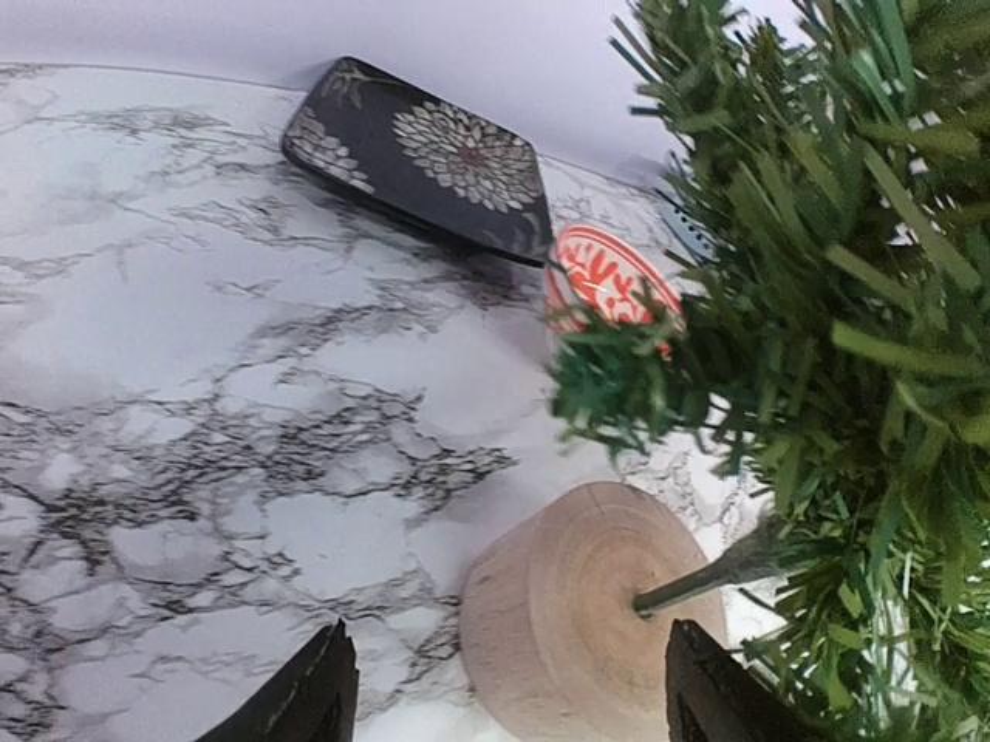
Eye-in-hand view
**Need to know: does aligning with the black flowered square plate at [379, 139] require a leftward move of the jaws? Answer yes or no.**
yes

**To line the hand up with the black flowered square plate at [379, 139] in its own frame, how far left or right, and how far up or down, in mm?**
93 mm left; 103 mm up

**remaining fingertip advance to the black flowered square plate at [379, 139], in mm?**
323 mm

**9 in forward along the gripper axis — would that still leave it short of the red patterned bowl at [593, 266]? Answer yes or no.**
yes

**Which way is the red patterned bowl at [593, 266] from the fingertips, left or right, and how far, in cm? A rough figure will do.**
6 cm right

